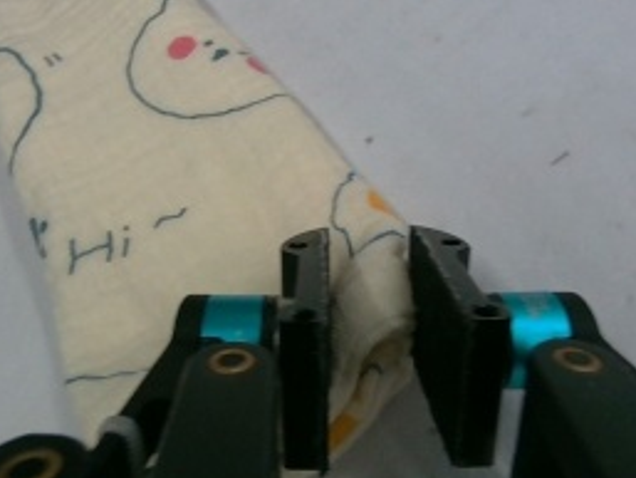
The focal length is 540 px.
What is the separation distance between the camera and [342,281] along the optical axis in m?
0.096

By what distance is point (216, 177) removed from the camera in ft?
0.400

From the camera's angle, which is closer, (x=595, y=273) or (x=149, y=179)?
(x=595, y=273)

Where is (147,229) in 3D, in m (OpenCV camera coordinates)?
(-0.039, -0.002, 0.122)

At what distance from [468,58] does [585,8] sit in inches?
1.20

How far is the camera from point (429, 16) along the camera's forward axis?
14.9 centimetres

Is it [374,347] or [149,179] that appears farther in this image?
[149,179]

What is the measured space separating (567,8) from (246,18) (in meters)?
0.093

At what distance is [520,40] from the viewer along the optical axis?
0.136 m

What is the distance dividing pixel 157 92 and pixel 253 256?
6.9cm

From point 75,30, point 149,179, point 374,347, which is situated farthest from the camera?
point 75,30

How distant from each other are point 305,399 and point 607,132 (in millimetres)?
91

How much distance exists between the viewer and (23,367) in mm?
132

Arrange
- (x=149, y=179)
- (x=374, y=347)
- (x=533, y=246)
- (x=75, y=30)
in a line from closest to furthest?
1. (x=374, y=347)
2. (x=533, y=246)
3. (x=149, y=179)
4. (x=75, y=30)

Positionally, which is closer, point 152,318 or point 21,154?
point 152,318

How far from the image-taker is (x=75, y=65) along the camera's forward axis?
17.2cm

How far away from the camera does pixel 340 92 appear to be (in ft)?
0.476

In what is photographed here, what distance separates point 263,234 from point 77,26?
122mm

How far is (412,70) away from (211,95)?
2.06 inches

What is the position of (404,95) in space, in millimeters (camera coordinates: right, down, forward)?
(22, -37, 138)

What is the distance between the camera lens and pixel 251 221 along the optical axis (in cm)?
11.1

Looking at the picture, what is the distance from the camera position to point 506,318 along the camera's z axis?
69mm

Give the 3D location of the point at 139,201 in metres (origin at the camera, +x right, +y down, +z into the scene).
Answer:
(-0.042, -0.009, 0.128)
